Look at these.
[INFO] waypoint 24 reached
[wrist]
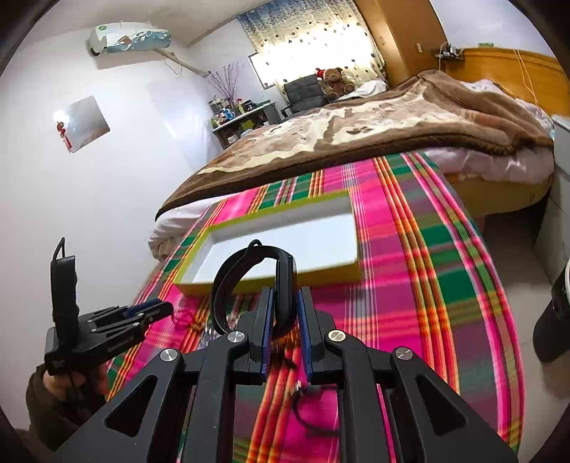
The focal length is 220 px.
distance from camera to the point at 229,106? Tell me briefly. About 2.40 m from the camera.
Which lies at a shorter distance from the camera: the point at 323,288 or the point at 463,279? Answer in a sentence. That would be the point at 463,279.
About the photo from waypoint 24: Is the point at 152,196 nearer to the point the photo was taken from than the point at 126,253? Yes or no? No.
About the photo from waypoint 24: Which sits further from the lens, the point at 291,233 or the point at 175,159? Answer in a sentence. The point at 175,159 is more distant.
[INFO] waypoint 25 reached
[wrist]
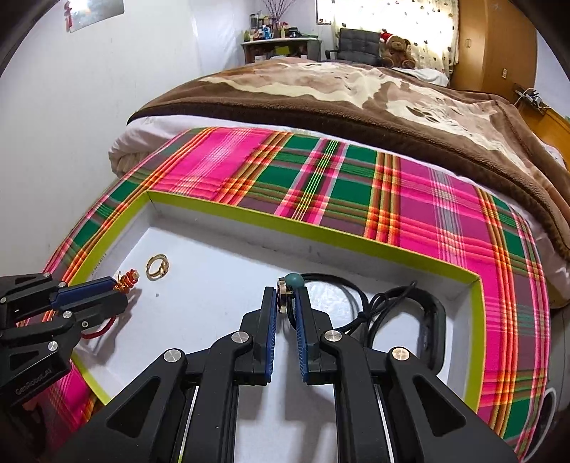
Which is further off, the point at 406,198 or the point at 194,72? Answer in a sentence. The point at 194,72 is more distant.
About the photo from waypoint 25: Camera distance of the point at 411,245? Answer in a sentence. Its depth is about 0.16 m.
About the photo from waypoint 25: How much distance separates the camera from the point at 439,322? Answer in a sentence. That's 0.10 m.
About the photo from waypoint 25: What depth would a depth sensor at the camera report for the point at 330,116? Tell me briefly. Maybe 0.35 m.
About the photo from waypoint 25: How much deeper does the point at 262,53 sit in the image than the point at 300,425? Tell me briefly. Looks like 1.63 m.
